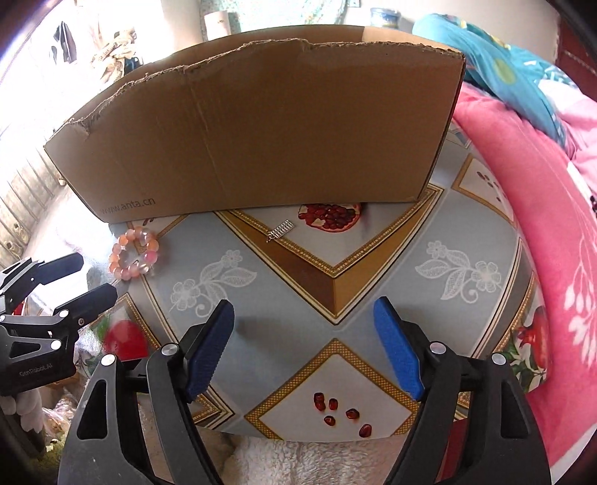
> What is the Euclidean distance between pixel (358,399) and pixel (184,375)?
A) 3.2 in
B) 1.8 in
A
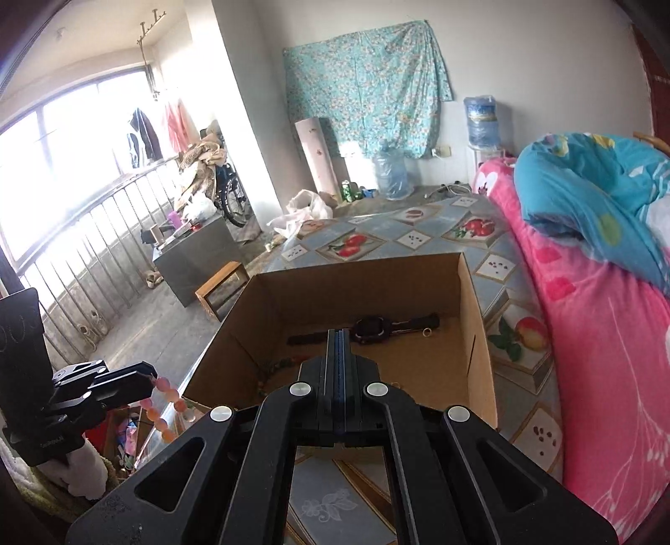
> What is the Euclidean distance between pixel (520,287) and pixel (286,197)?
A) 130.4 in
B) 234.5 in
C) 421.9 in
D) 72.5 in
D
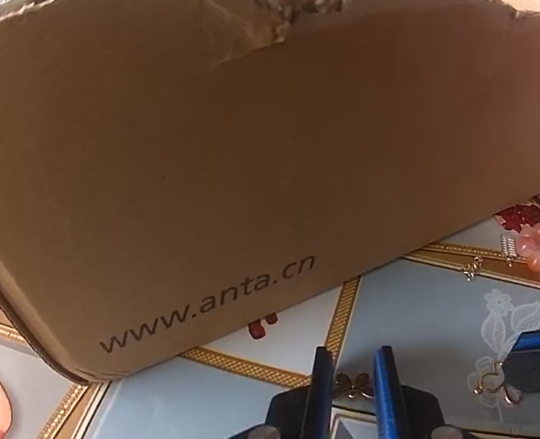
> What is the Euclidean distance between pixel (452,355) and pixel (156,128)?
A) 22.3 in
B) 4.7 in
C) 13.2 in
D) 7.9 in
B
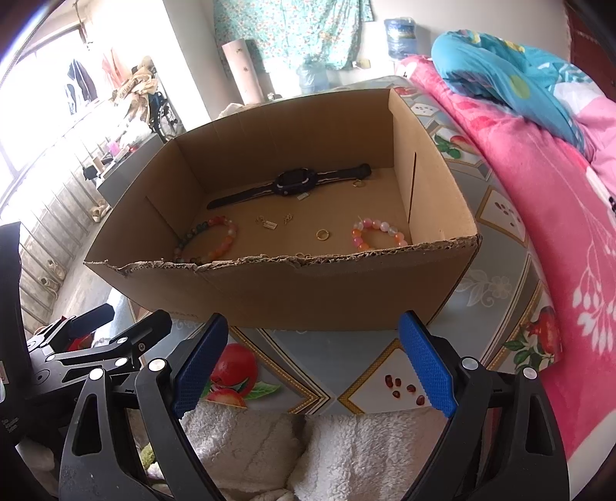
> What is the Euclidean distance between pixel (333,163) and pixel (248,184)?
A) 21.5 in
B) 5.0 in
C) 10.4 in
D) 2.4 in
B
